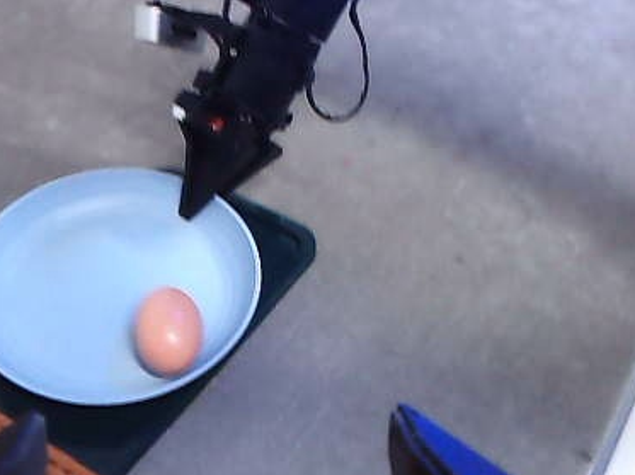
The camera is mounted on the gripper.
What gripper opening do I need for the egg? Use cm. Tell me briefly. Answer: Width-wise, the egg comes in at 4.3 centimeters.
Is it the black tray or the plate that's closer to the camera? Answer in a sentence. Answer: When the black tray and the plate are compared by distance to the camera, the closer is the black tray.
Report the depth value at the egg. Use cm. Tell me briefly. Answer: Measured from the camera, the egg is 50.2 centimeters away.
